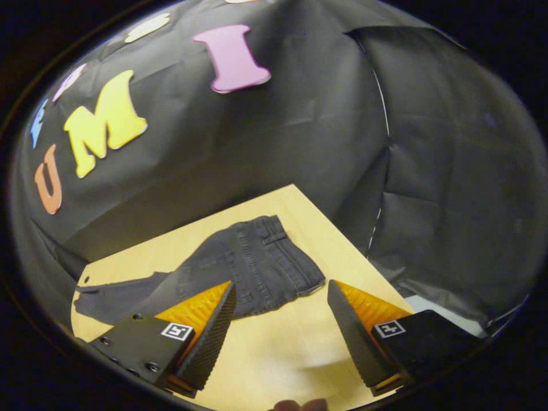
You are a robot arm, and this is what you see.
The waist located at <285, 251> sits 29.4 centimetres from the camera.
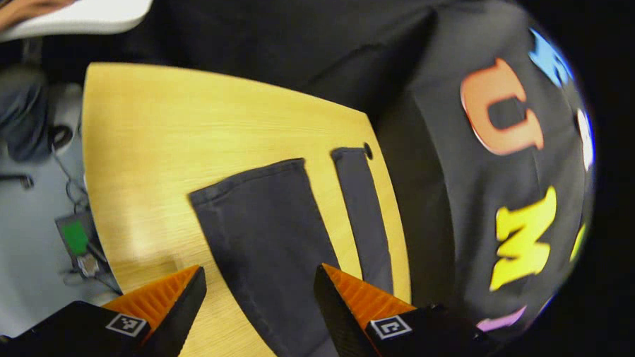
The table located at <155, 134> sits 16.0 centimetres from the camera.
